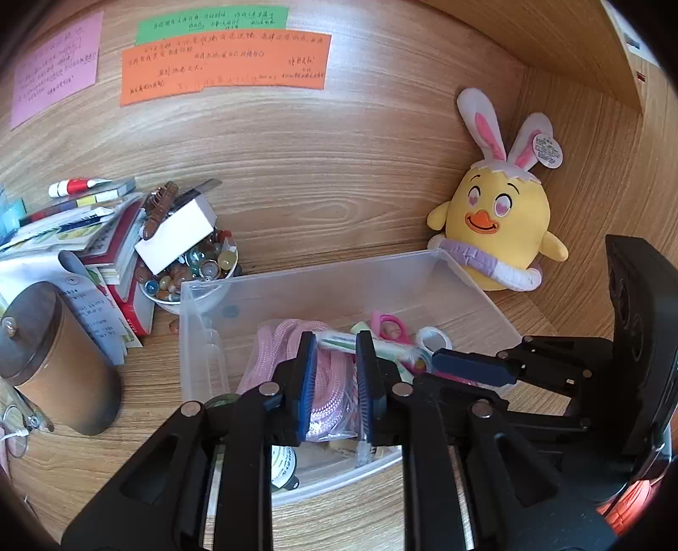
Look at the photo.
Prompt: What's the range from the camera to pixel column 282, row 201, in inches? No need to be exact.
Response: Pixel column 282, row 201 sits about 11 in away.

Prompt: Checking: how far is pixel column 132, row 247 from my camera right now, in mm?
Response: Pixel column 132, row 247 sits about 177 mm away.

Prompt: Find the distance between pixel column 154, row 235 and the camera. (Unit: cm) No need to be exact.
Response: It's roughly 16 cm from the lens.

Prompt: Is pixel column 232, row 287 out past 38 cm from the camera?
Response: nope

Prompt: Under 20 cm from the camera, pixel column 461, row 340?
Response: nope

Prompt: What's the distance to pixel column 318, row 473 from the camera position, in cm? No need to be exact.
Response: Somewhere near 15 cm.

